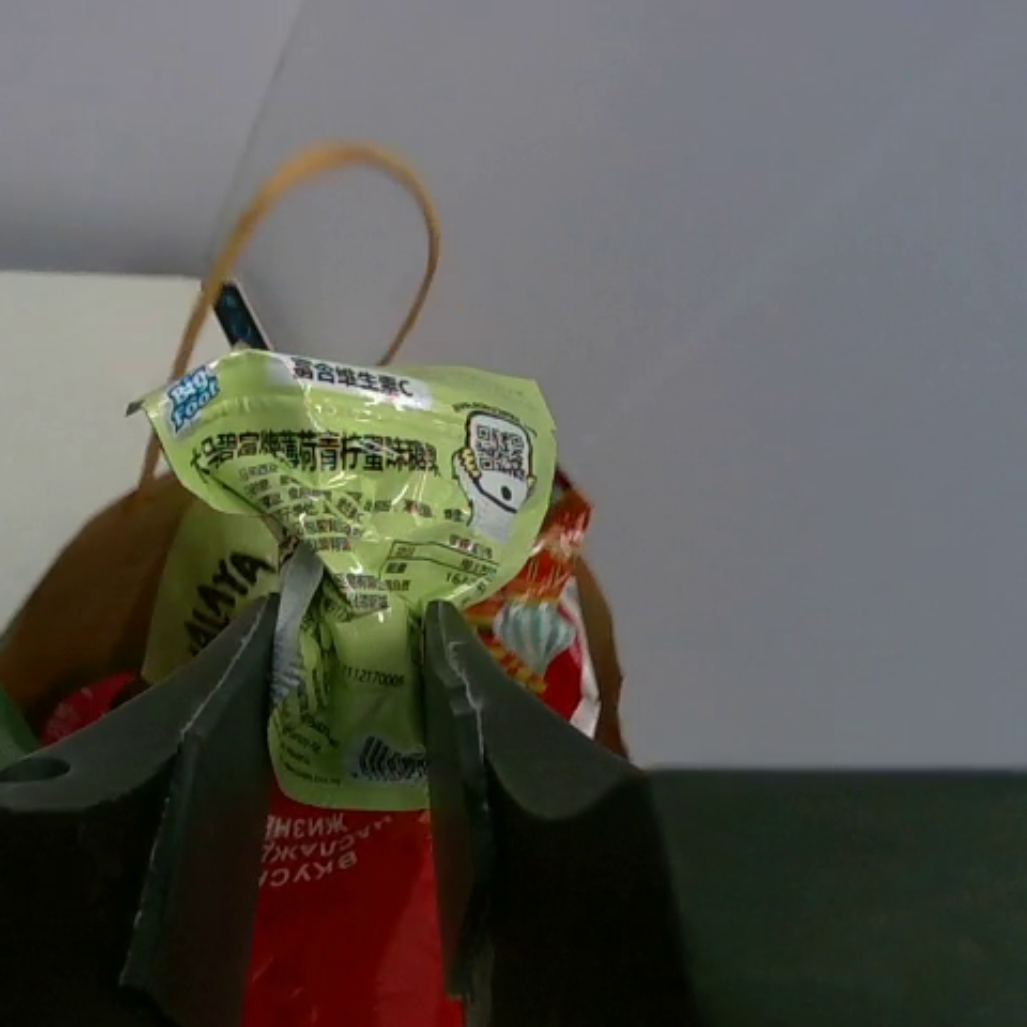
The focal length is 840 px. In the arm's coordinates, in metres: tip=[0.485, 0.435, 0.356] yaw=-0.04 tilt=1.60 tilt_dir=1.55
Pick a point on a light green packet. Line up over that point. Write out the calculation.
Light green packet: at (358, 535)
Going straight down, the gripper lands at: (354, 619)
Offset right in the picture: about -0.006 m
Offset up in the picture: about 0.007 m
Picture right, in the arm's axes = (cos(yaw), sin(yaw)) = (cos(-0.04), sin(-0.04)) = (0.999, -0.040)
Picture up, in the arm's axes = (-sin(yaw), cos(yaw)) = (0.040, 0.999)
Move = offset right * picture right + offset up * picture up = -0.006 * (0.999, -0.040) + 0.007 * (0.040, 0.999) = (-0.006, 0.007) m
Goal = tip + move = (0.485, 0.435) + (-0.006, 0.007) = (0.479, 0.442) m
Length of the move = sqrt((-0.006)^2 + 0.007^2) = 0.009 m
Lined up already (within 0.02 m)? 0.009 < 0.02, so yes
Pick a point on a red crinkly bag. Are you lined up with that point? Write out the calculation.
Red crinkly bag: at (347, 899)
Going straight down, the gripper lands at: (354, 619)
Offset right in the picture: about 0.042 m
Offset up in the picture: about -0.017 m
Picture right, in the arm's axes = (cos(yaw), sin(yaw)) = (cos(-0.04), sin(-0.04)) = (0.999, -0.040)
Picture up, in the arm's axes = (-sin(yaw), cos(yaw)) = (0.040, 0.999)
Move = offset right * picture right + offset up * picture up = 0.042 * (0.999, -0.040) + (-0.017) * (0.040, 0.999) = (0.041, -0.019) m
Goal = tip + move = (0.485, 0.435) + (0.041, -0.019) = (0.526, 0.416) m
Length of the move = sqrt(0.041^2 + (-0.019)^2) = 0.045 m
Lined up (within 0.02 m)? 0.045 >= 0.02, so no
